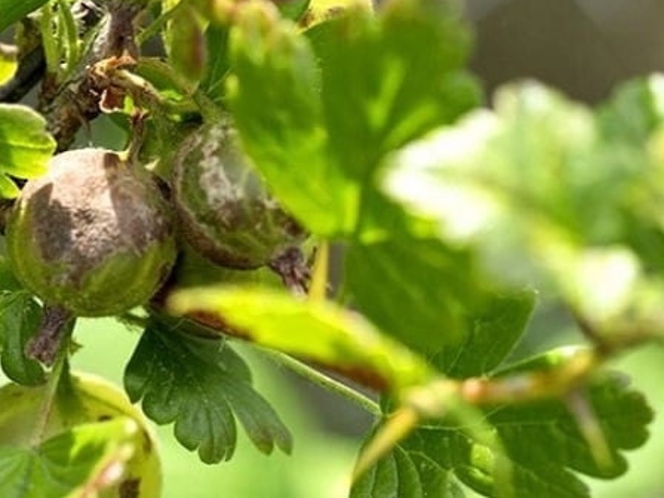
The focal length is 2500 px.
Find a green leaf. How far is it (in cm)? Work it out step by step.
Pixel: (306, 331)
Edge pixels: (175, 292), (433, 375)
Span in pixels = √((433 − 175)² + (375 − 292)²) = 271 px
Physical span ≈ 2.0 cm
Distance from the camera = focal length × physical span / span in pixels = 2500 × 2.0 / 271 = 18.5 cm
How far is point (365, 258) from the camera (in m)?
0.200
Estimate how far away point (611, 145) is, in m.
0.180
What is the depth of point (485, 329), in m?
0.243
